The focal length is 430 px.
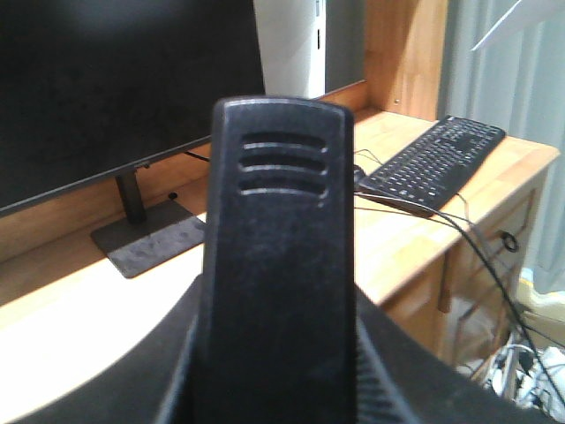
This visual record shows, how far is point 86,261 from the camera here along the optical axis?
2.350 feet

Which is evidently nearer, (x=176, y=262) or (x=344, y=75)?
(x=176, y=262)

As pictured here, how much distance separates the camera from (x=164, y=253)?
70.8 cm

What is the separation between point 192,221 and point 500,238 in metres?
0.617

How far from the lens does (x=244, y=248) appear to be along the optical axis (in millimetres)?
92

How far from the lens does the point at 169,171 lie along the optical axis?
89.7 cm

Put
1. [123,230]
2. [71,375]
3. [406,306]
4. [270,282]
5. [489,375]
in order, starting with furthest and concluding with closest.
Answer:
1. [489,375]
2. [123,230]
3. [406,306]
4. [71,375]
5. [270,282]

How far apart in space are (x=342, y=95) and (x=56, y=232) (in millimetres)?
790

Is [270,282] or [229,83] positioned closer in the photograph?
[270,282]

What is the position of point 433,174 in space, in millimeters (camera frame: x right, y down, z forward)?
(303, -34, 823)

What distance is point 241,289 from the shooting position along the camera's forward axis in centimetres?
9.0

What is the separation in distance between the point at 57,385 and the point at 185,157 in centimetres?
51.5

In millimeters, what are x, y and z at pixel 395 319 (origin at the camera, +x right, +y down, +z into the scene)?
(183, 190, 655)

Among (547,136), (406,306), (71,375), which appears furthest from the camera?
(547,136)

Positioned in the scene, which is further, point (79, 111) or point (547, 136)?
point (547, 136)

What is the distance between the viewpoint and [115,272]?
0.681 meters

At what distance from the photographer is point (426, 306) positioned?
2.815ft

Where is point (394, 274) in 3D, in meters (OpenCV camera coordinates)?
(0.171, 0.116, 0.615)

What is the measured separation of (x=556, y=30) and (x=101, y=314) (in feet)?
4.278

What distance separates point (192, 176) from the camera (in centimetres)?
93.8

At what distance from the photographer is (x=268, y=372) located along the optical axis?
0.088 metres

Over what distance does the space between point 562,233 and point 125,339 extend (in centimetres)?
141.0

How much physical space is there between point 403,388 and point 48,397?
546mm
